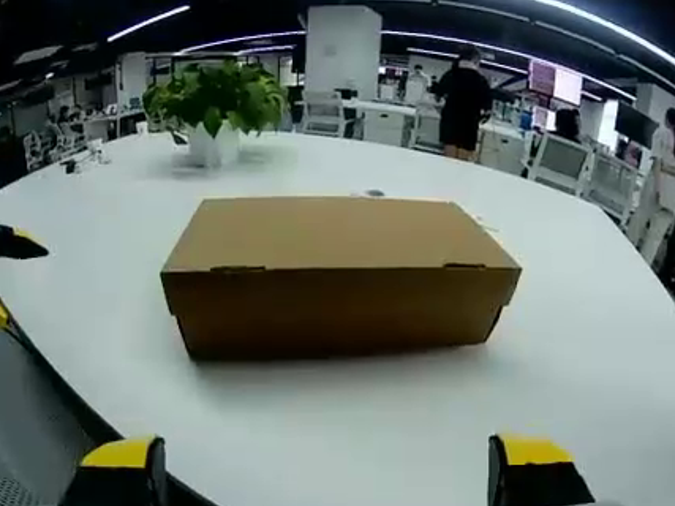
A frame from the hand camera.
Query: Estimate how far from the lens the surface at <149, 385> is. Answer in millimeters.
Result: 235
Query: Estimate how far from the lens the surface at <441, 418> is. Answer in millimeters.
Result: 230
Query: Estimate how far from the lens the surface at <395, 502> is. Answer in millimeters.
Result: 169
Query: Estimate how far from the lens the surface at <283, 215> is. Answer in millimeters.
Result: 319
